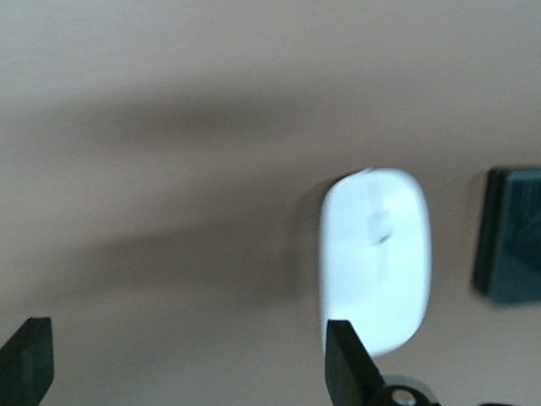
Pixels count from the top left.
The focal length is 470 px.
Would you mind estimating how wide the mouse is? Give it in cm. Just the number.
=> 6.3
